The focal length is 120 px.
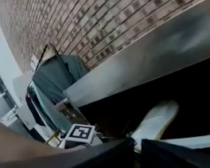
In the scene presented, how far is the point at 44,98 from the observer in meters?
0.935

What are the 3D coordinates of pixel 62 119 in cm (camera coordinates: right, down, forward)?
(-33.4, 27.2, 93.8)

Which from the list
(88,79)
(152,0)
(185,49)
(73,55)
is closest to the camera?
(185,49)

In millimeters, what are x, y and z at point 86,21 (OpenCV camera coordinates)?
(-162, -479, 891)

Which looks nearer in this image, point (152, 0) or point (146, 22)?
point (152, 0)

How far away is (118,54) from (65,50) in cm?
113.8

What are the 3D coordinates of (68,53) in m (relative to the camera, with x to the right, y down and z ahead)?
(-0.375, -0.301, 1.238)

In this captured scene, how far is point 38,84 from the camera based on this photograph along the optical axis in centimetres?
94.2

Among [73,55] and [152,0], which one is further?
[73,55]

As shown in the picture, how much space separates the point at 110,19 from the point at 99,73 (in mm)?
613

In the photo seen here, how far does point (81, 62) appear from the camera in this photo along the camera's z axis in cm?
115.3

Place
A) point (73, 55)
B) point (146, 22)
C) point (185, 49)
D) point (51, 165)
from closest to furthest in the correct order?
1. point (51, 165)
2. point (185, 49)
3. point (146, 22)
4. point (73, 55)

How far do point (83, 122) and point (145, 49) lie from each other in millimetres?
496

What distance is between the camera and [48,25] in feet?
4.061

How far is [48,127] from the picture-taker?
56.29 inches

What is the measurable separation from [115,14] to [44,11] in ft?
3.070

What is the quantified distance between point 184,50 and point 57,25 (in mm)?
1270

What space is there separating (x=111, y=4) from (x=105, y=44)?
28.7 cm

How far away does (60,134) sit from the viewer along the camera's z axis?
4.882 feet

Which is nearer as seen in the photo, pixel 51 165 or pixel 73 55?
pixel 51 165

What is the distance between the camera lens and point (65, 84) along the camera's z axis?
102.9 cm

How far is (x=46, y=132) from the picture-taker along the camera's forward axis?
2.429 metres

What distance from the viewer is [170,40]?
0.156m
